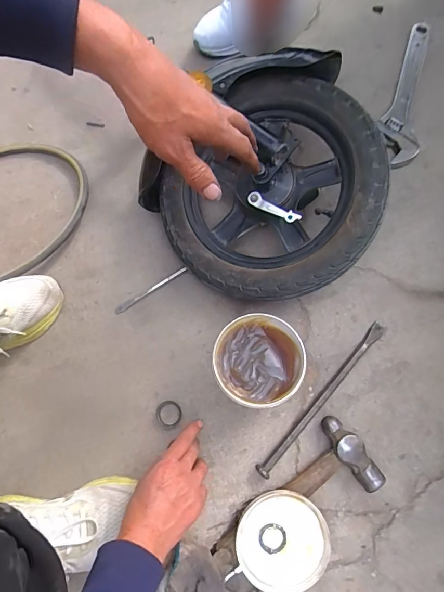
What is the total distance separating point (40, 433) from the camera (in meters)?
0.567

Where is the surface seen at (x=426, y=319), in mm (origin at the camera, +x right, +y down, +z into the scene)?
(336, 39, 596)

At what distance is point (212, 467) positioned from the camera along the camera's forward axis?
542mm

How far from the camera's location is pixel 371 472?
0.503 m

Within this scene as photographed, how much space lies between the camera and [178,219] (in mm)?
587

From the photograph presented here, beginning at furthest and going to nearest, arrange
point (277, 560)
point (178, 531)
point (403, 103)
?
point (403, 103)
point (277, 560)
point (178, 531)

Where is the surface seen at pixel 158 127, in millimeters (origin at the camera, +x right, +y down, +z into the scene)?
(-50, -133, 286)

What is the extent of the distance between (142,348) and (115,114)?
48.8 cm

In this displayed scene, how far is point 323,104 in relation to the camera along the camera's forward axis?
548 mm

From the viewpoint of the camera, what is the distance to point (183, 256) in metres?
0.585

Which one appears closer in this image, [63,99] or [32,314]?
[32,314]

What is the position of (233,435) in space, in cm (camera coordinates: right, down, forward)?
(1.7, 21.3, 55.5)

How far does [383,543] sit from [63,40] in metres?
0.669

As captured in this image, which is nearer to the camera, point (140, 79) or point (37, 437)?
point (140, 79)

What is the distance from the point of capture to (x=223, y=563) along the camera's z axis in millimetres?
486

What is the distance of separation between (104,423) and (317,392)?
0.339 metres

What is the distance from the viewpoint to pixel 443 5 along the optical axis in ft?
2.545

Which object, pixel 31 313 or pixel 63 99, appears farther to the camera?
pixel 63 99

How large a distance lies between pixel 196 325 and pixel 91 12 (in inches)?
17.50

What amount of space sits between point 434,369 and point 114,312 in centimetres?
53.1

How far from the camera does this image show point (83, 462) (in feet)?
1.812

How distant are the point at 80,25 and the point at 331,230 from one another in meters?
0.402

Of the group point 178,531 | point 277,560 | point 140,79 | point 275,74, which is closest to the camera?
point 140,79
